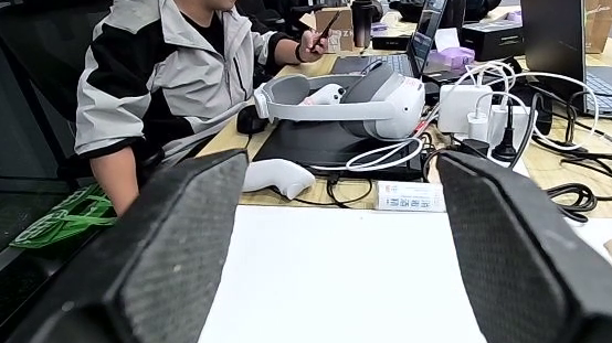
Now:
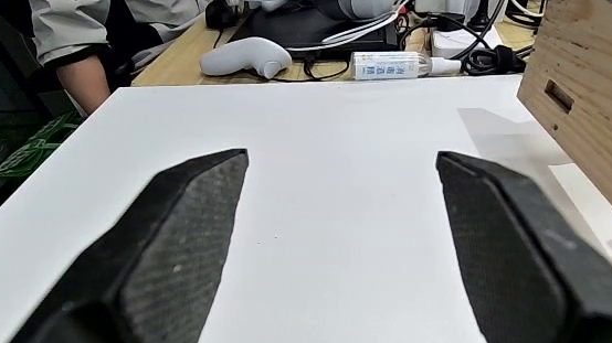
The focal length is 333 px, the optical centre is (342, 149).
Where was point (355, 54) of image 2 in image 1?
[378, 183]
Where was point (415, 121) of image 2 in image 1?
[442, 270]
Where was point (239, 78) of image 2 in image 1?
[262, 196]
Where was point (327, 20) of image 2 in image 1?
[351, 137]
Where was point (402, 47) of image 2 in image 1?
[426, 171]
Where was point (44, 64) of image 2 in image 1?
[80, 154]
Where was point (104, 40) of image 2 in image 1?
[139, 133]
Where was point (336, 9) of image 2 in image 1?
[361, 129]
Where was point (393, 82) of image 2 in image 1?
[418, 214]
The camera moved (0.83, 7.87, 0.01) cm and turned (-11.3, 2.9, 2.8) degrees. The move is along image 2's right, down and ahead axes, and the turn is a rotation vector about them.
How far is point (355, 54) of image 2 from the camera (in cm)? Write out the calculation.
In image 1: (378, 183)
Lens distortion: small
Without the rotation = (378, 183) rotated by (11.3, -2.9, -2.8) degrees = (361, 116)
Parallax in y = 116 - 54 = 62 px
Pixels from centre = 116 - 149 = -33 px
Depth = (focal length * move down - pixels from centre * move ahead) / parallax = (333 * 7.87 - (-33) * 0.01) / 62 = (2620.71 - (-0.33)) / 62 = 2621.04 / 62 = 42.3 cm
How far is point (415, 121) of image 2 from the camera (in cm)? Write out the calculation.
In image 1: (442, 270)
Lens distortion: small
Without the rotation = (442, 270) rotated by (11.3, -2.9, -2.8) degrees = (423, 194)
Parallax in y = 194 - 121 = 73 px
Pixels from centre = 194 - 149 = 45 px
Depth = (focal length * move down - pixels from centre * move ahead) / parallax = (333 * 7.87 - 45 * 0.01) / 73 = (2620.71 - 0.45) / 73 = 2620.26 / 73 = 35.9 cm
